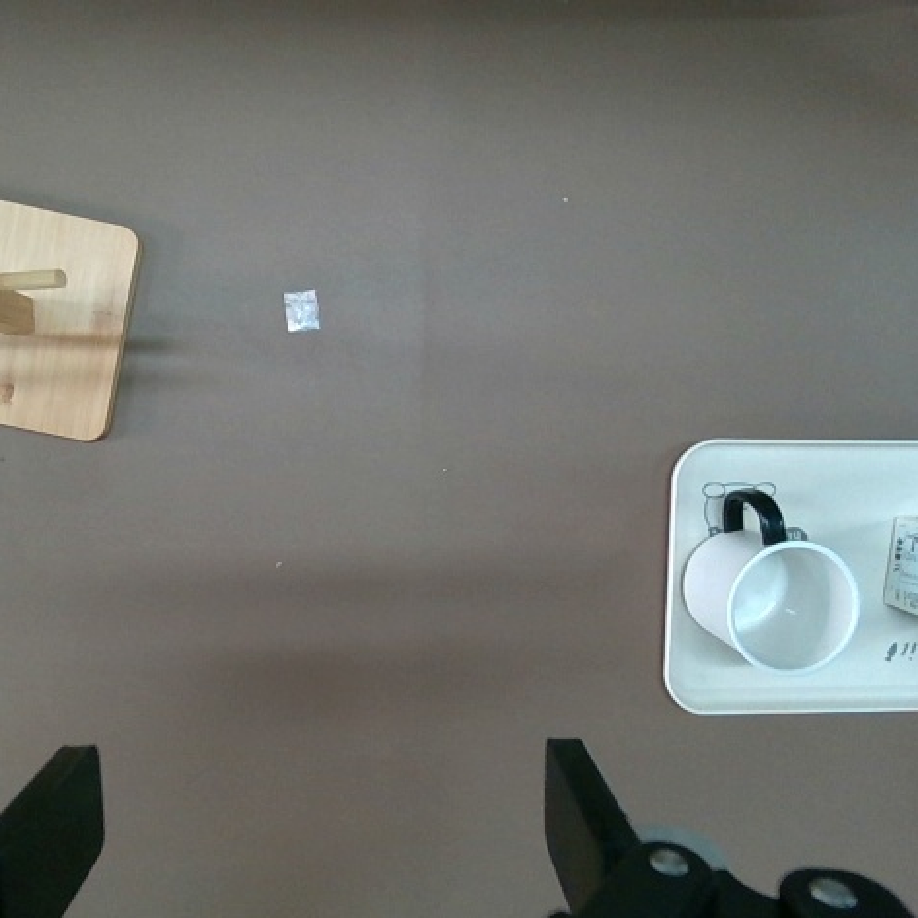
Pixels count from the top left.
For pointing at the small white scrap near (306,314), the required shift in the wrist image is up.
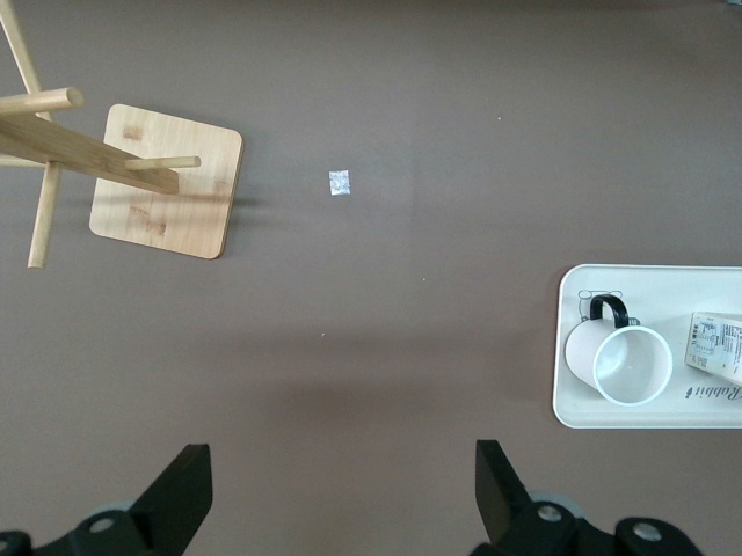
For pointing at the tiny pale scrap near (337,182), the required shift in the wrist image is up.
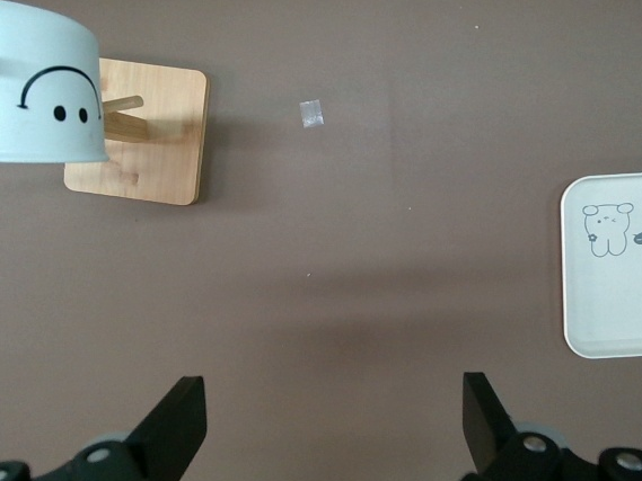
For pointing at the small pale scrap near (311,114), the required shift in the wrist image is up.
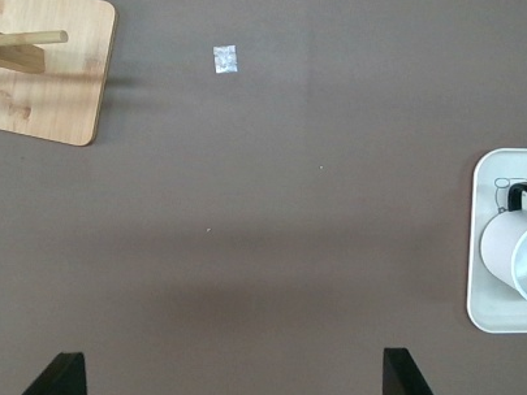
For pointing at the small white scrap near (225,57), the required shift in the wrist image is up.
